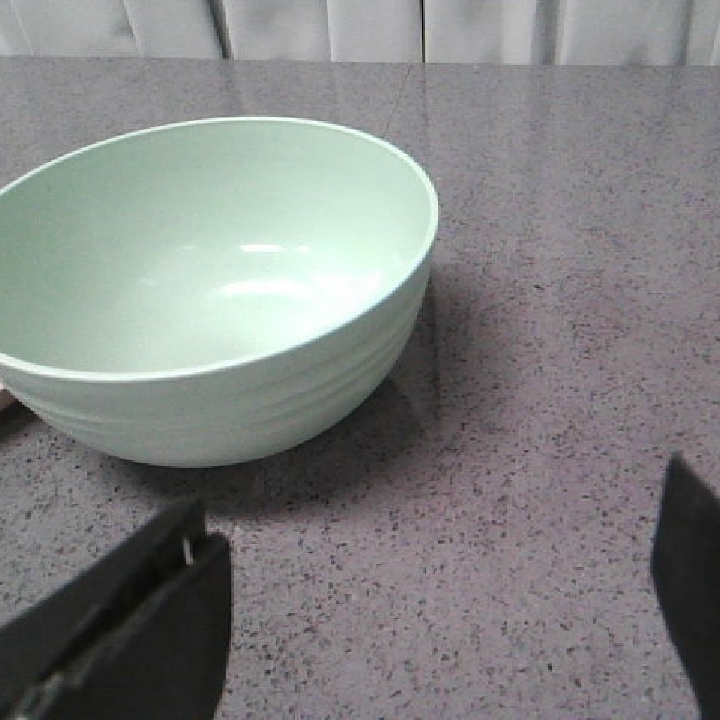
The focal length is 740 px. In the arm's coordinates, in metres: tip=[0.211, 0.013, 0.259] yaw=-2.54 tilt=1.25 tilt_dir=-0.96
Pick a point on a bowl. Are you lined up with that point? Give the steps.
Bowl: at (194, 293)
Where the gripper would land if lowered straight down: below the picture
Gap right in the picture ≈ -0.130 m
Gap up in the picture ≈ 0.252 m
Picture right, in the arm's axes = (cos(yaw), sin(yaw)) = (cos(-2.54), sin(-2.54)) = (-0.824, -0.566)
Picture up, in the arm's axes = (-sin(yaw), cos(yaw)) = (0.566, -0.824)
Move = gap right × picture right + gap up × picture up = -0.130 × (-0.824, -0.566) + 0.252 × (0.566, -0.824) = (0.250, -0.134) m
Target = tip + move = (0.211, 0.013) + (0.250, -0.134) = (0.461, -0.121) m
Length of the move = √(0.250² + (-0.134)²) = 0.284 m
Lined up (within 0.02 m)? 0.284 ≥ 0.02, so no
